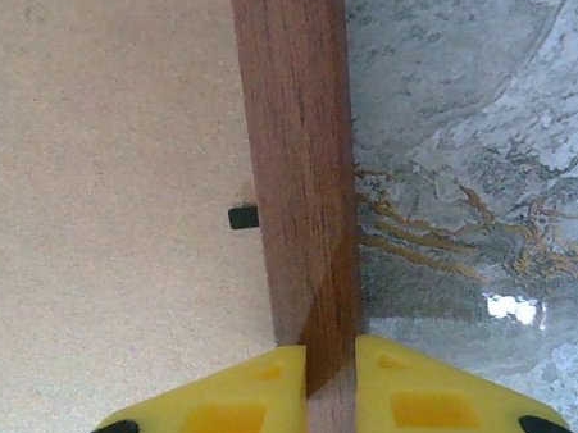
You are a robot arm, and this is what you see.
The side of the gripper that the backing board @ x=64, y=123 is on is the left.
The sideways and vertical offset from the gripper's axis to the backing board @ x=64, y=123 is 0.052 m to the left and 0.039 m up.
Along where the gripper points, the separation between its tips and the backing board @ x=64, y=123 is 0.025 m.
